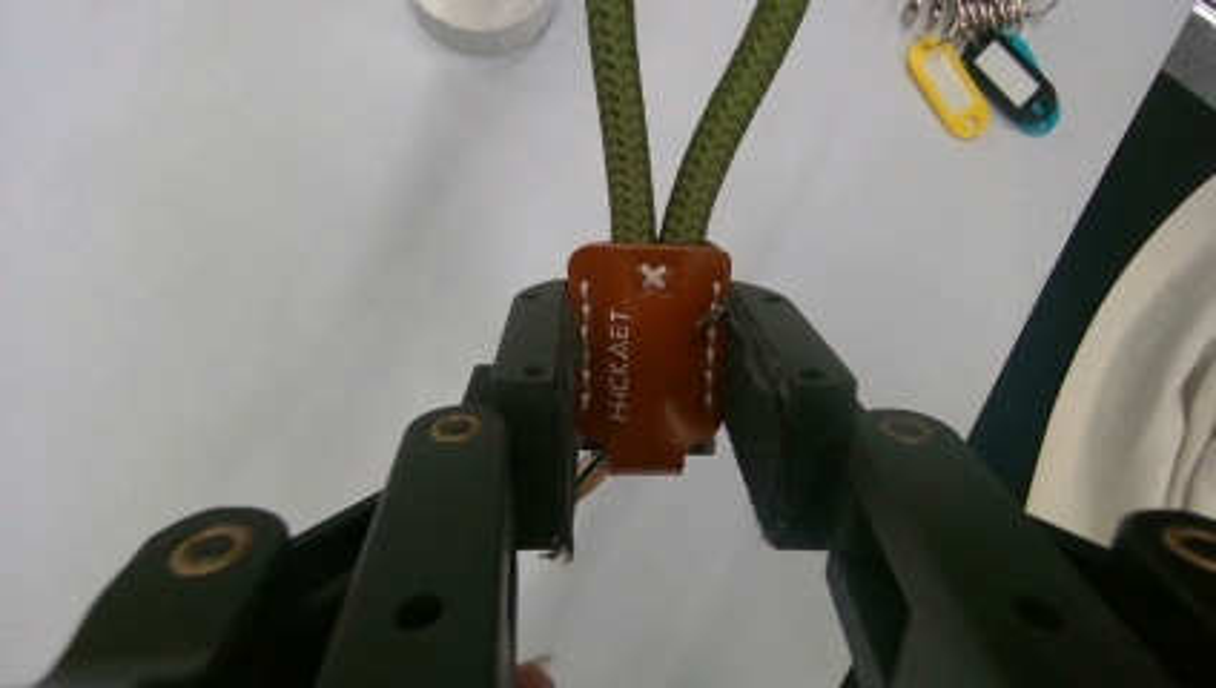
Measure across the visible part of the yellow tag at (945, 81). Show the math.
Real size ~ 4.6 cm
Opposite edges: (920, 40), (977, 133)
Size in the image = sqrt((977 - 920)**2 + (133 - 40)**2) = 109 px
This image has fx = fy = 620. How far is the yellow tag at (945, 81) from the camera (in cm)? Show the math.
Depth = focal length * real size / size in the image = 620 * 4.6 / 109 = 26.2 cm
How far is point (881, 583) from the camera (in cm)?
7.0
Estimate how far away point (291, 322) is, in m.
0.225
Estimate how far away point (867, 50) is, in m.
0.265
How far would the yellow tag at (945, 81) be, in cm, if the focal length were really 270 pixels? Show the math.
Depth = focal length * real size / size in the image = 270 * 4.6 / 109 = 11.4 cm
